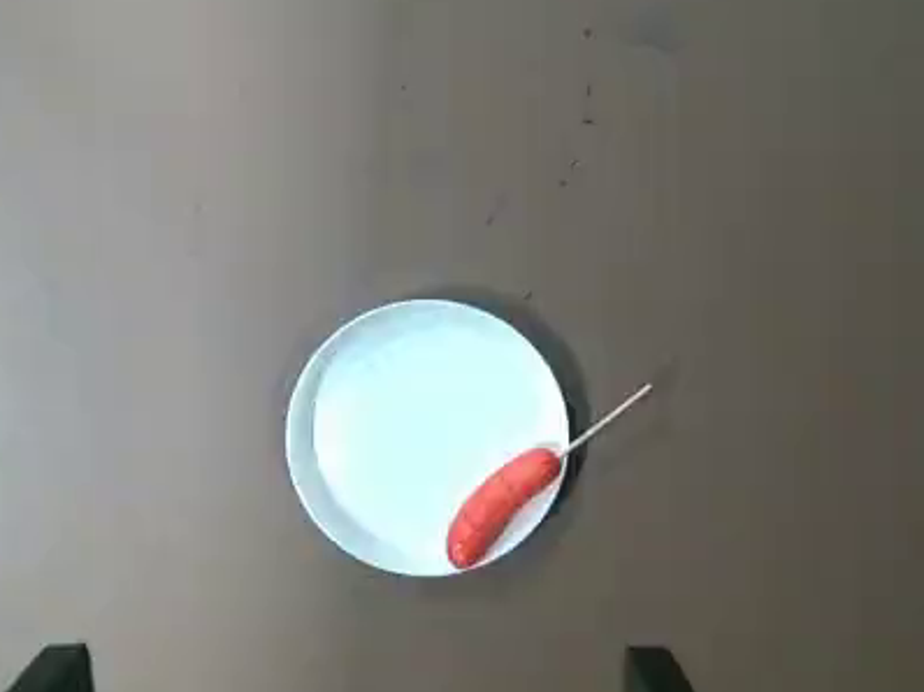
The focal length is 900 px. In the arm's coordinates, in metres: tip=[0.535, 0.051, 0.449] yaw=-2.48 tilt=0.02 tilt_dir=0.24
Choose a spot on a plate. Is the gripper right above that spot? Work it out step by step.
Plate: pixel (388, 419)
Where the gripper would land: (417, 352)
Offset right in the image: about -0.019 m
Offset up in the image: about -0.044 m
Image right, in the arm's axes = (cos(yaw), sin(yaw)) = (cos(-2.48), sin(-2.48)) = (-0.789, -0.614)
Image up, in the arm's axes = (-sin(yaw), cos(yaw)) = (0.614, -0.789)
Move = offset right * image right + offset up * image up = -0.019 * (-0.789, -0.614) + (-0.044) * (0.614, -0.789) = (-0.012, 0.046) m
Goal = tip + move = (0.535, 0.051) + (-0.012, 0.046) = (0.523, 0.097) m
Distance to move = sqrt((-0.012)^2 + 0.046^2) = 0.048 m
Lined up (within 0.02 m)? 0.048 >= 0.02, so no
